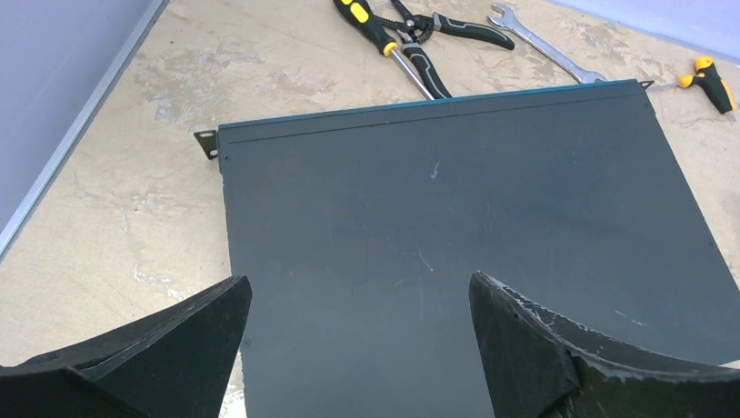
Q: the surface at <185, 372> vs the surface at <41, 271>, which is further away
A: The surface at <41, 271>.
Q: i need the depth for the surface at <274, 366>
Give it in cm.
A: 28.9cm.
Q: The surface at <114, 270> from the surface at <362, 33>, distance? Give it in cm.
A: 35.2cm.
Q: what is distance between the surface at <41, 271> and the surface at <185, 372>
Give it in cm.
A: 33.4cm.
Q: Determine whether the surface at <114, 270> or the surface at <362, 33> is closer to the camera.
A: The surface at <114, 270>.
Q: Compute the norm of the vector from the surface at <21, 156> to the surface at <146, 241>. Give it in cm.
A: 14.8cm.
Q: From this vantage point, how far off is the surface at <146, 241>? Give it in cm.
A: 35.3cm.
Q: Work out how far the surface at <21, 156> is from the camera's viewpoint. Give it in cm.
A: 37.0cm.
